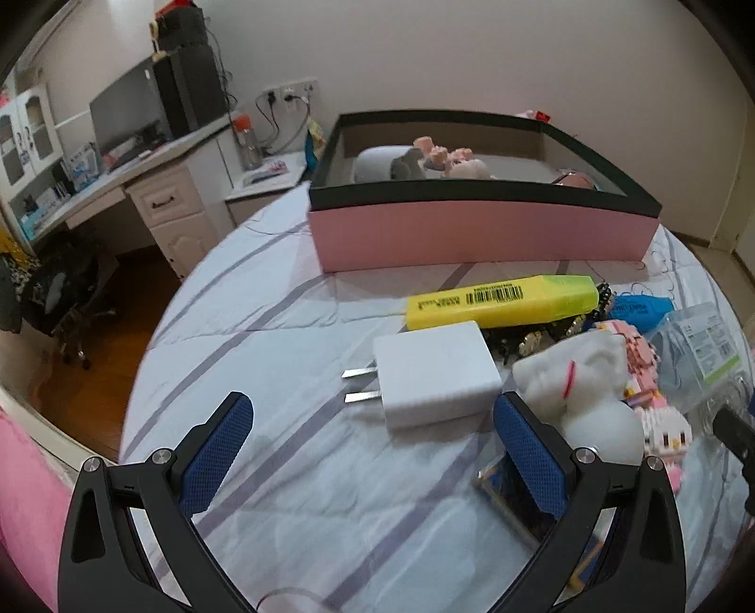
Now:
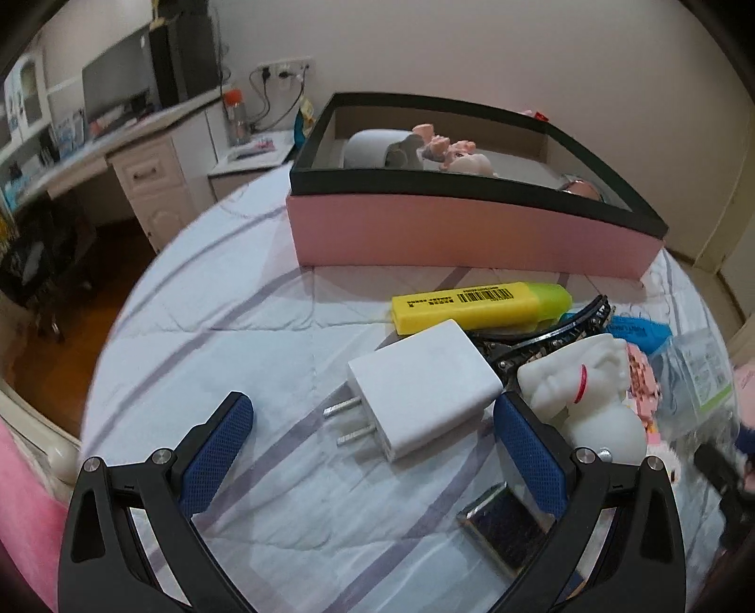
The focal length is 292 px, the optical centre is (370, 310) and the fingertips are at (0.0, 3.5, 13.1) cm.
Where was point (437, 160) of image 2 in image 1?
[438, 169]
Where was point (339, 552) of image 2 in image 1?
[365, 517]
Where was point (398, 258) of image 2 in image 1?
[409, 260]
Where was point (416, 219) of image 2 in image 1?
[421, 223]
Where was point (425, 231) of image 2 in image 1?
[430, 233]
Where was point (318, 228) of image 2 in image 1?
[336, 238]
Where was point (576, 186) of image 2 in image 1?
[569, 178]
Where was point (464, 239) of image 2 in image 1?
[466, 238]
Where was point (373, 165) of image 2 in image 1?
[381, 178]
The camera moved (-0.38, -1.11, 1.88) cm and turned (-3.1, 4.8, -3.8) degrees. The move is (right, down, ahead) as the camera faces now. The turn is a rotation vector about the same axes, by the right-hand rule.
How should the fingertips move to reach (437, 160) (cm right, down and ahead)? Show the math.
Same point in image 1: (438, 169)
Lens distortion: too large to triangulate
Estimated depth ≈ 18.6 cm
Right of the camera ≈ 4.8 cm
Down from the camera ≈ -10.8 cm
Offset = (right, down, depth) − fingertips = (4.8, -10.8, 18.6) − (0.0, 3.5, 13.1) = (4.8, -14.3, 5.5) cm
Between the fingers? no
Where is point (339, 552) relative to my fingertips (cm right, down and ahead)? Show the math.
Same point in image 1: (365, 517)
Lens distortion: too large to triangulate
Estimated depth ≈ 7.4 cm
Right of the camera ≈ -1.0 cm
Down from the camera ≈ 8.4 cm
Offset = (right, down, depth) − fingertips = (-1.0, 8.4, 7.4) − (0.0, 3.5, 13.1) = (-1.0, 4.9, -5.7) cm
Between the fingers? no
